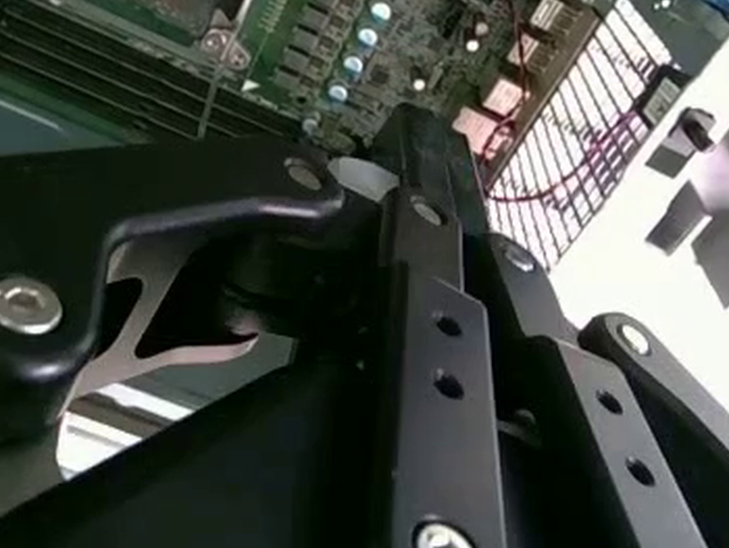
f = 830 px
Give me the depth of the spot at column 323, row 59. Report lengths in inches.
13.9 in

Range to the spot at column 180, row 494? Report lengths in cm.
6.8 cm

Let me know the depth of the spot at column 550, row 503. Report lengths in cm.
8.6 cm

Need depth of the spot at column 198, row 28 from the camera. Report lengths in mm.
343 mm

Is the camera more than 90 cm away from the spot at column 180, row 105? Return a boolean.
false

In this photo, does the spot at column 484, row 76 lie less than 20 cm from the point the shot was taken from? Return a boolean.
false

